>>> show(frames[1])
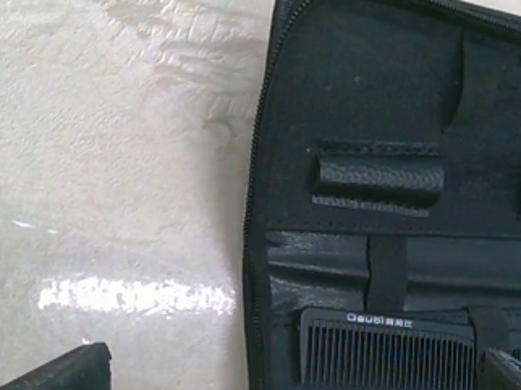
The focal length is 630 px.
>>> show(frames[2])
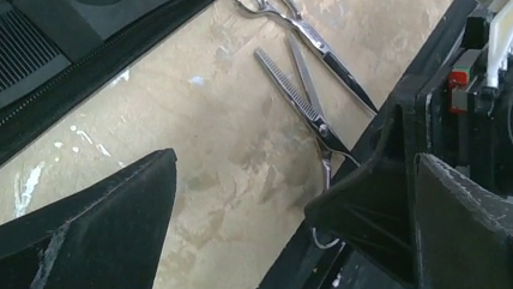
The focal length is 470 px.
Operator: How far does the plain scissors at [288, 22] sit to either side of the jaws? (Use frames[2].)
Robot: Left: 0.5 in
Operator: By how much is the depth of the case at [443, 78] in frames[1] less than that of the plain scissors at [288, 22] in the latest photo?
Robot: 3.4 in
